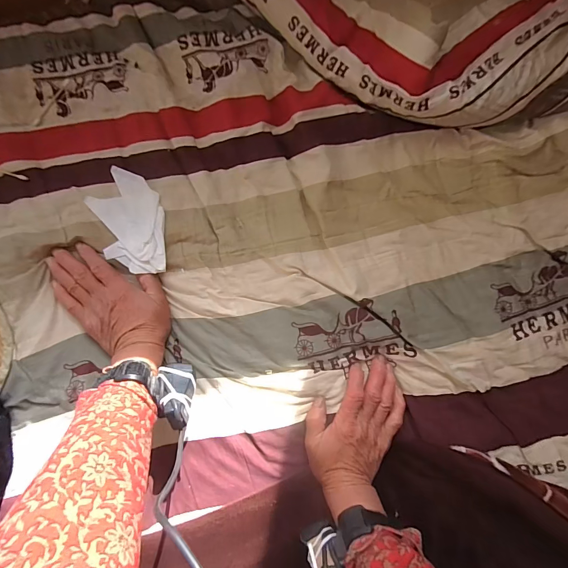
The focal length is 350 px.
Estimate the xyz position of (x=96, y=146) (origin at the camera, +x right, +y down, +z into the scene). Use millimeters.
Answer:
(-247, -178, 446)

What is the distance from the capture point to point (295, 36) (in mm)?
448

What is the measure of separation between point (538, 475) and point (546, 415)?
79 millimetres

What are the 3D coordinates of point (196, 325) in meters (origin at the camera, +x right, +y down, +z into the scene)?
(-0.116, 0.055, 0.446)

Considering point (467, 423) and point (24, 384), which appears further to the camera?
point (467, 423)

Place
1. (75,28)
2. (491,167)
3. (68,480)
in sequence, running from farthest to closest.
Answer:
(491,167) → (75,28) → (68,480)

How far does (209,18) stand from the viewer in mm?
457

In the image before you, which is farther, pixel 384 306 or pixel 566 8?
pixel 566 8

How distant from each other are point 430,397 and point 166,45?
0.56 meters

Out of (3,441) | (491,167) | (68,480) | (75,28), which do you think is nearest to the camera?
(68,480)

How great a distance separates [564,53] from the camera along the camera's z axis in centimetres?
46.5

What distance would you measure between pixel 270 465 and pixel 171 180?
39.1cm

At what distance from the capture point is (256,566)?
410 mm

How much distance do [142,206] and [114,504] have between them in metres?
0.33

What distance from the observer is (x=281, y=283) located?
1.470 feet

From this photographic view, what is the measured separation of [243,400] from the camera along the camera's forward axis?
445 millimetres

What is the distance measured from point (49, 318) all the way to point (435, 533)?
562mm

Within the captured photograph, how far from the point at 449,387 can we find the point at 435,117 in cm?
33.5

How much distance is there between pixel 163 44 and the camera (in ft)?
1.45

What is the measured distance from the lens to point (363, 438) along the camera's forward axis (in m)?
0.44

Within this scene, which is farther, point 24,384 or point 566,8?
point 566,8

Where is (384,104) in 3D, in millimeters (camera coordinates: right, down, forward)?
(120, -219, 461)

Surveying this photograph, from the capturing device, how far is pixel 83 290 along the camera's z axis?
424 mm
